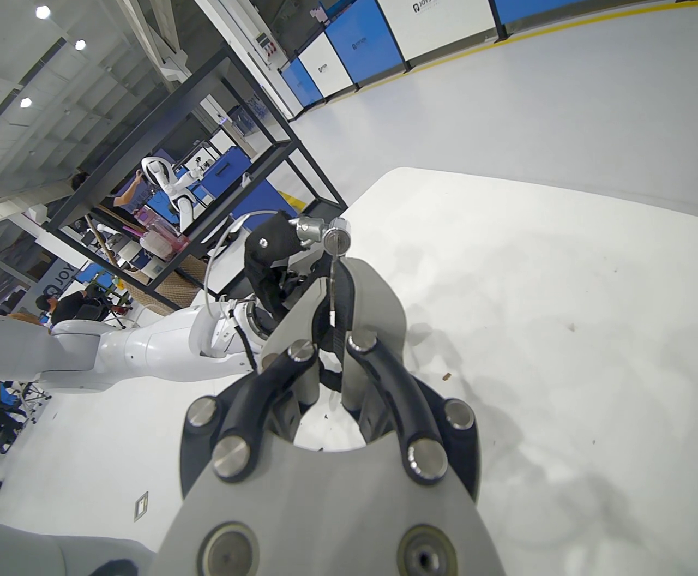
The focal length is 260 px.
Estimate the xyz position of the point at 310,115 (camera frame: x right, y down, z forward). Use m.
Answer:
(-0.651, -3.494, 5.468)

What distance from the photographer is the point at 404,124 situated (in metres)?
2.82

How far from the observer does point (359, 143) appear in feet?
10.50

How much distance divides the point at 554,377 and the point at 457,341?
0.338ft

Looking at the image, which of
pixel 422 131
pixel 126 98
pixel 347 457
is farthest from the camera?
pixel 126 98

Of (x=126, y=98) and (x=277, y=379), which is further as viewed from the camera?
(x=126, y=98)

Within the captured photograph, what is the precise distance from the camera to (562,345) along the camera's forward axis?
9.79 inches

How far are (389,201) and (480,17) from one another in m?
3.98

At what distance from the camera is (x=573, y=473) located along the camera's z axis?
18.9 centimetres

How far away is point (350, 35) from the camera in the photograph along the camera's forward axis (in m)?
3.94

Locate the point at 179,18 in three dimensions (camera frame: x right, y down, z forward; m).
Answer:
(-3.204, -5.223, 4.701)

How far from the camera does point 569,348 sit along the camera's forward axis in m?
0.24

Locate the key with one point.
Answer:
[332, 277]

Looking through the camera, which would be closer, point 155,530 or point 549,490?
point 549,490

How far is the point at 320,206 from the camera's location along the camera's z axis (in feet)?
4.63

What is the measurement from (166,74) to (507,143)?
22.544ft

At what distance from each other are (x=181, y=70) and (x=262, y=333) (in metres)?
7.47

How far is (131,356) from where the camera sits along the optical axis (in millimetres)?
348

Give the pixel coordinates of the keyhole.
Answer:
[334, 246]
